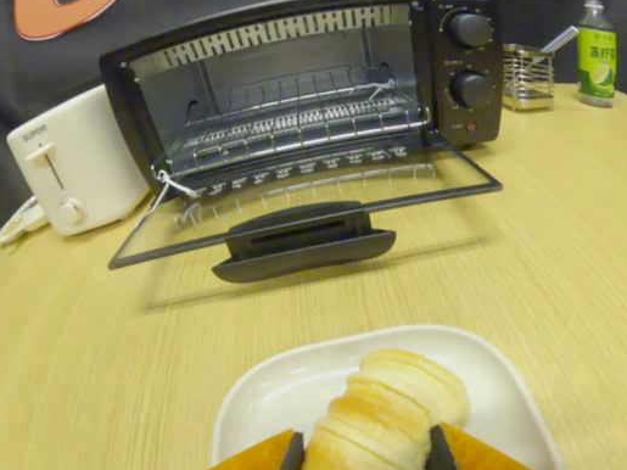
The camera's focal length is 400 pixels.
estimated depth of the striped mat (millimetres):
Not visible
white plate in frame:
Yep
the green-labelled bottle z-depth (millimetres):
403
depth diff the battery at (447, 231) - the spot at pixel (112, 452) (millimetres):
Not in view
the black toaster oven at (312, 82) depth from viewpoint (millimetres):
519
pixel of the white pop-up toaster:
(74, 160)
